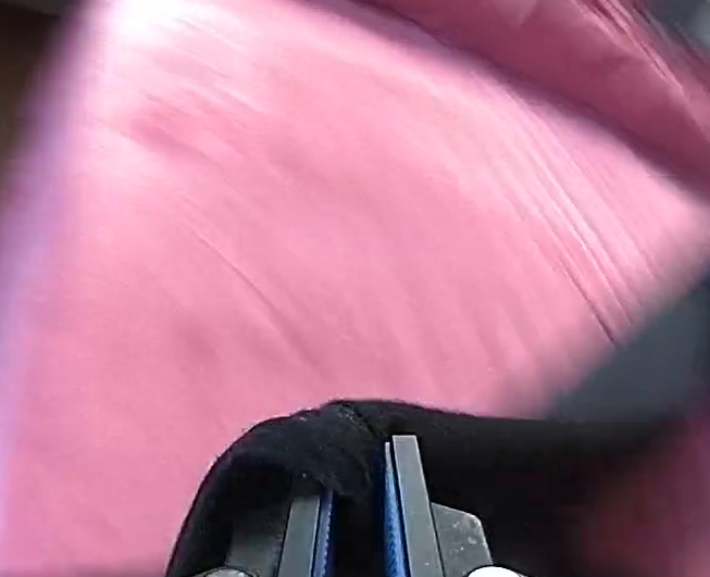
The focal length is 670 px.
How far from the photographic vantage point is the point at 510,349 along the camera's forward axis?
1.584 ft

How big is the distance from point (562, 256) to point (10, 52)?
1.185 m

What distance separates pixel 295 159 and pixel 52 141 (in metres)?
0.197

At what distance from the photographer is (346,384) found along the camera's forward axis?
1.266ft

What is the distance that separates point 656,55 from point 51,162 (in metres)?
1.138

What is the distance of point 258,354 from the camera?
0.371m

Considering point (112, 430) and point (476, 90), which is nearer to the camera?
point (112, 430)

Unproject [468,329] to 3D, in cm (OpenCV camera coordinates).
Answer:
(8.1, 3.0, 47.9)

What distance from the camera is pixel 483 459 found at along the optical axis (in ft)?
0.649

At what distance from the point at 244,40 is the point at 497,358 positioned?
0.430 metres

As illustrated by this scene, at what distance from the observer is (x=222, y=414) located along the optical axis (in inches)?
13.04

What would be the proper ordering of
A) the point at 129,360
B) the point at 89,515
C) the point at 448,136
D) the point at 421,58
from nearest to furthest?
the point at 89,515
the point at 129,360
the point at 448,136
the point at 421,58

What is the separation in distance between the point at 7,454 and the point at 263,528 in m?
0.220

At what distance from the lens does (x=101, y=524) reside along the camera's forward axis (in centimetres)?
26.1

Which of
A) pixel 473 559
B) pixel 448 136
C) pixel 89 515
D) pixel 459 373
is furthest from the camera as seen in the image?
pixel 448 136

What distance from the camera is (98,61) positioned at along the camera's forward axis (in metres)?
0.522

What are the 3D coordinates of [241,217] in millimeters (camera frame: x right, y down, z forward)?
(-77, -48, 453)

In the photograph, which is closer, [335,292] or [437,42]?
[335,292]

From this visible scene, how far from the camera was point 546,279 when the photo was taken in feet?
1.927

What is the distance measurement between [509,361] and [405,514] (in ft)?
1.279

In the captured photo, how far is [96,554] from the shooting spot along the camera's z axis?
0.820ft

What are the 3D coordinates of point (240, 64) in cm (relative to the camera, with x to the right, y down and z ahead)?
(-11.2, -21.9, 62.5)
